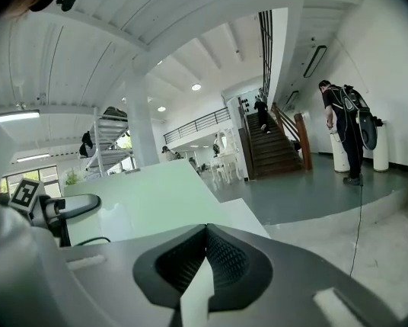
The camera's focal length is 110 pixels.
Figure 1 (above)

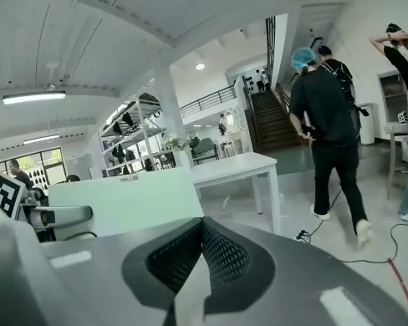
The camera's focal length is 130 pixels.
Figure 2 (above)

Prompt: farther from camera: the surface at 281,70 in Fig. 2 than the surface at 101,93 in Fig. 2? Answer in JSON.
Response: {"result": true}

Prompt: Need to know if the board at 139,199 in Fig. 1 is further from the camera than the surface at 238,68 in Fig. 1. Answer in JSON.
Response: {"result": false}

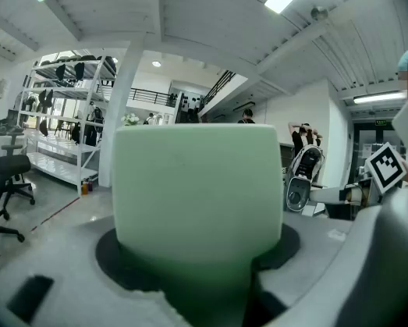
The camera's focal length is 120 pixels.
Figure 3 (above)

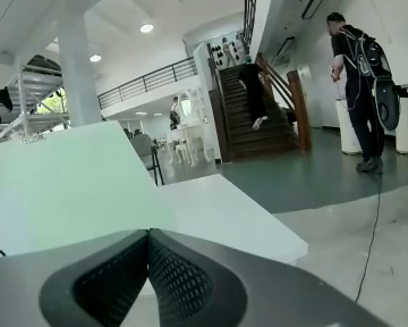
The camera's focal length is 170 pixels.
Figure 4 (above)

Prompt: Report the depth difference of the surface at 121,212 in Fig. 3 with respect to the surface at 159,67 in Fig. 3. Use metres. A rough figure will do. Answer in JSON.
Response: {"result_m": -6.0}

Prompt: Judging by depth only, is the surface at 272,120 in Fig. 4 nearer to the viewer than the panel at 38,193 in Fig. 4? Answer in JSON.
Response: {"result": false}

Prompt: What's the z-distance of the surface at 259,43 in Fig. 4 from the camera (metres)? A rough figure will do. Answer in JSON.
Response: {"result_m": 3.6}

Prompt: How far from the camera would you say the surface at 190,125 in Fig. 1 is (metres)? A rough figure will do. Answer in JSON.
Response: {"result_m": 7.7}

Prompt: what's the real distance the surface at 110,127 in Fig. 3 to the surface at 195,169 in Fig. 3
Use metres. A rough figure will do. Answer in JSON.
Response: {"result_m": 2.1}

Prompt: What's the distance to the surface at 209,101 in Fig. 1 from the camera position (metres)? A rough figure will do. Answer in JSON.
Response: {"result_m": 7.1}

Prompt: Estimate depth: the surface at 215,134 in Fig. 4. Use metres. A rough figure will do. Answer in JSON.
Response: {"result_m": 3.0}

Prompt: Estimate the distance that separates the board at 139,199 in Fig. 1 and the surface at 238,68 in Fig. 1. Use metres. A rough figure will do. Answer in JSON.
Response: {"result_m": 8.4}

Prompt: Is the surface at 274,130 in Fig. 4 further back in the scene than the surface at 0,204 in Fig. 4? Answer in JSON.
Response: {"result": true}

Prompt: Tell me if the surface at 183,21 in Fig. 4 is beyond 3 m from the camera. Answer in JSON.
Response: {"result": true}

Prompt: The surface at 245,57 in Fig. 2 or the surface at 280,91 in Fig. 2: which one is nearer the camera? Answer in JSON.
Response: {"result": "surface at 280,91 in Fig. 2"}

